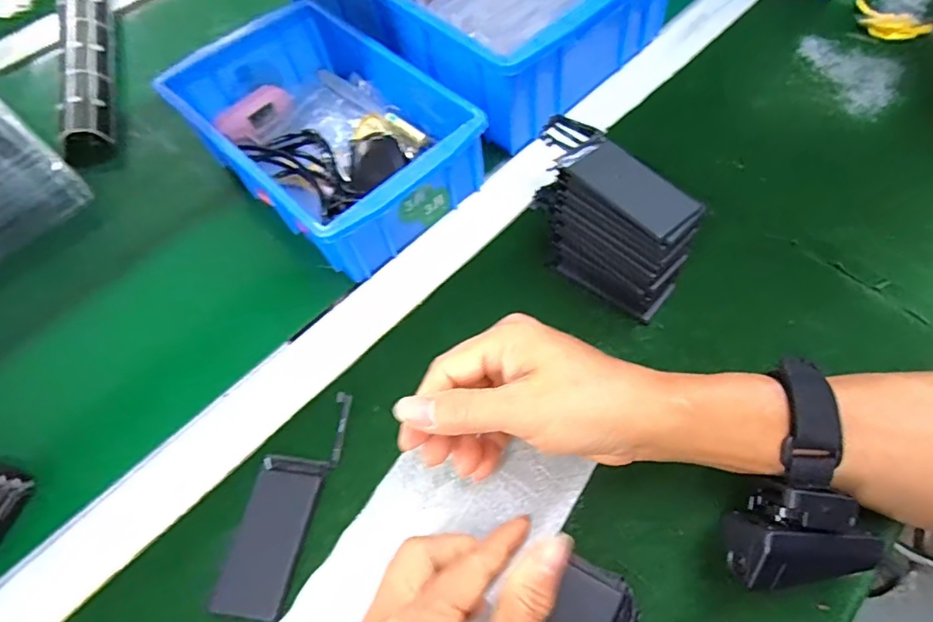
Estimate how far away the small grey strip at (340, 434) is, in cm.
30.9
